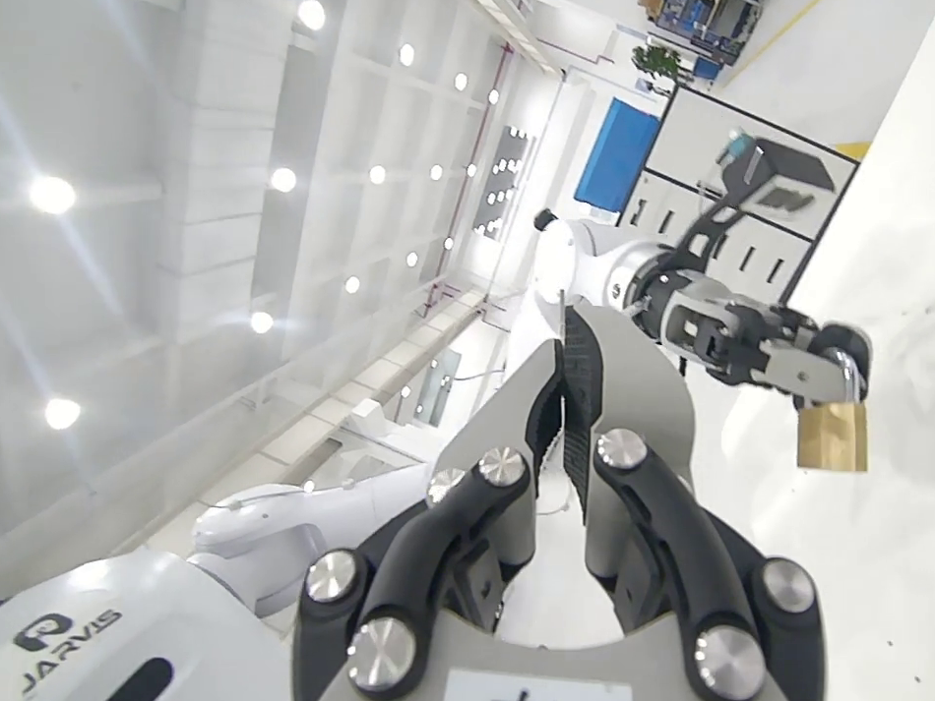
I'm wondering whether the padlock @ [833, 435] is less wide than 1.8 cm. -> no
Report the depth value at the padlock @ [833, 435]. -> Along the camera's viewing axis, the padlock @ [833, 435] is 22.6 cm out.
